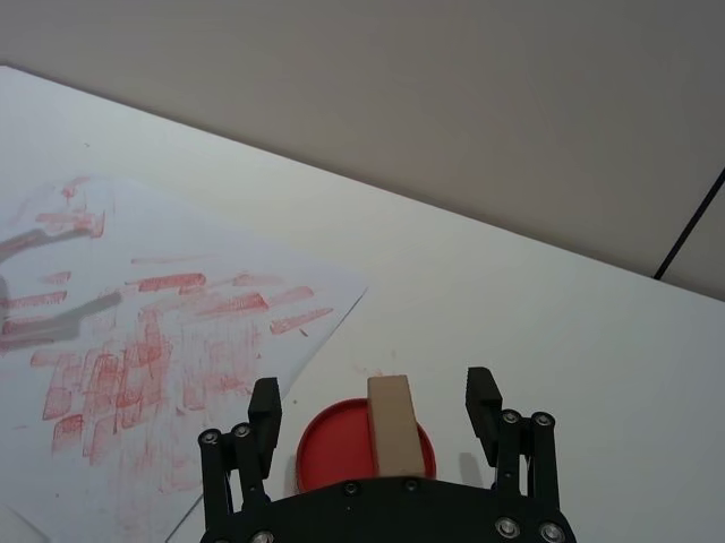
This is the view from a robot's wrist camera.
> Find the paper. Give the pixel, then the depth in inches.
(x=136, y=339), 10 inches
